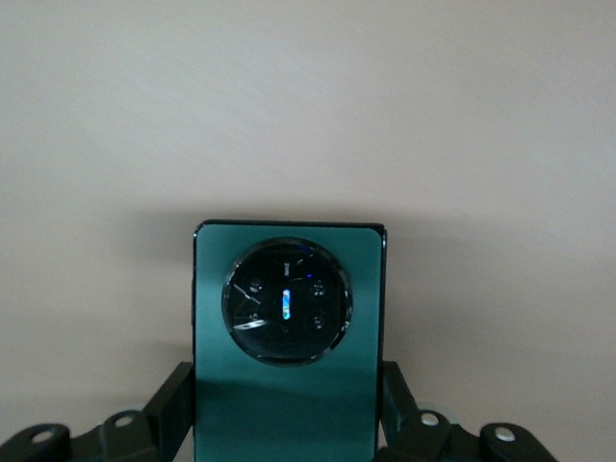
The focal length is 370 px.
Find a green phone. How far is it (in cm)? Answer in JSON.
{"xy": [290, 336], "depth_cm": 13.1}
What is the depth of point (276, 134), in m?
0.177
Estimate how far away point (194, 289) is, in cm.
13.4
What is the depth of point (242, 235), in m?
0.133
